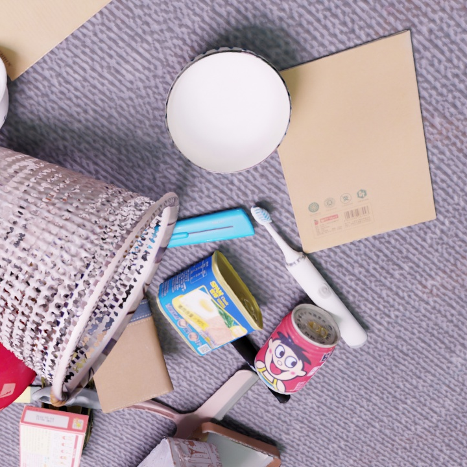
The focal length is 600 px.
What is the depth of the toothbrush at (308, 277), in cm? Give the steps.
Edges: (253, 206), (362, 346)
Physical size parallel to the image plane ≈ 20.3 cm
Apparent size = √((362 - 253)² + (346 - 206)²) = 177 px
Depth = focal length × physical size / apparent size = 600 × 20.3 / 177 = 68.8 cm
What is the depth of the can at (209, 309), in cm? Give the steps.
Edges: (187, 268), (230, 342)
Physical size parallel to the image plane ≈ 9.9 cm
Apparent size = √((230 - 187)² + (342 - 268)²) = 86 px
Depth = focal length × physical size / apparent size = 600 × 9.9 / 86 = 69.1 cm
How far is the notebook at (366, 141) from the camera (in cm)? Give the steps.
Edges: (333, 54), (379, 234)
Physical size parallel to the image plane ≈ 19.4 cm
Apparent size = √((379 - 333)² + (234 - 54)²) = 186 px
Depth = focal length × physical size / apparent size = 600 × 19.4 / 186 = 62.6 cm
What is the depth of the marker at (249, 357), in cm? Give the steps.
Edges: (238, 338), (289, 400)
Physical size parallel to the image plane ≈ 9.9 cm
Apparent size = √((289 - 238)² + (400 - 338)²) = 80 px
Depth = focal length × physical size / apparent size = 600 × 9.9 / 80 = 74.2 cm
